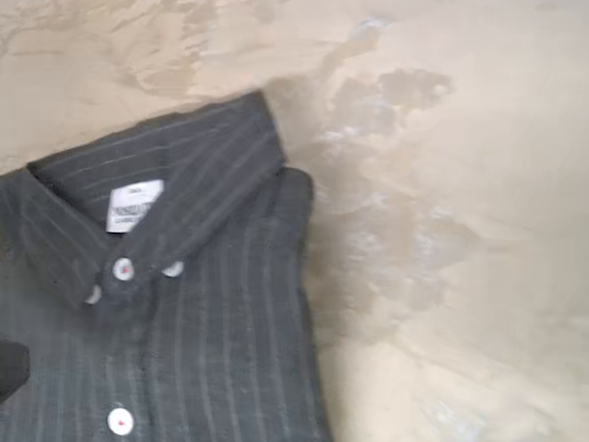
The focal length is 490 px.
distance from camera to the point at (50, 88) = 15.2 inches
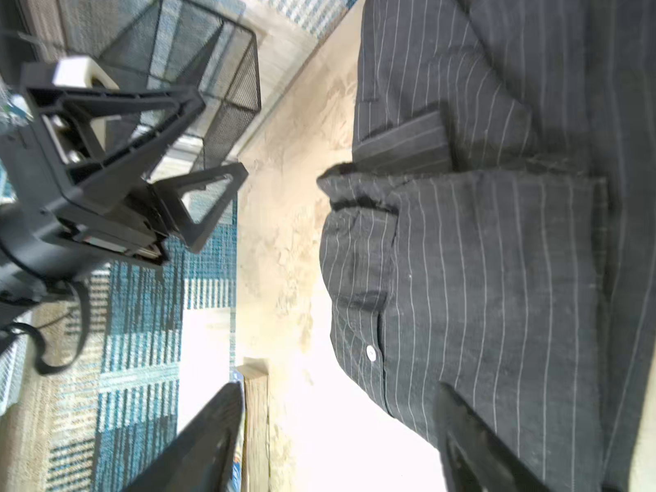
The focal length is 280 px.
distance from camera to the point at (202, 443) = 2.7 inches
